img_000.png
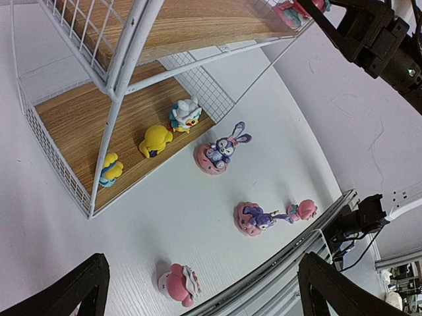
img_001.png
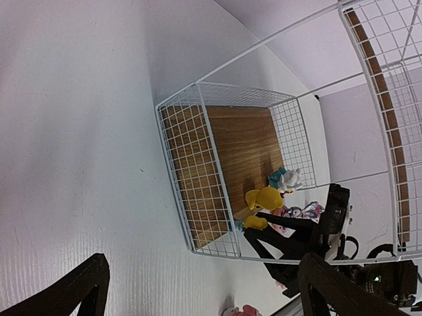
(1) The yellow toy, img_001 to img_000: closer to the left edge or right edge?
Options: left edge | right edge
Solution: left edge
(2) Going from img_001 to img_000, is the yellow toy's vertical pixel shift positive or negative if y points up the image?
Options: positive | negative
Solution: positive
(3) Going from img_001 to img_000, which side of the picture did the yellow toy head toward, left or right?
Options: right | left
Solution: left
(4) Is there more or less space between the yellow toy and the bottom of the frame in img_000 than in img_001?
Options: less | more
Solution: more
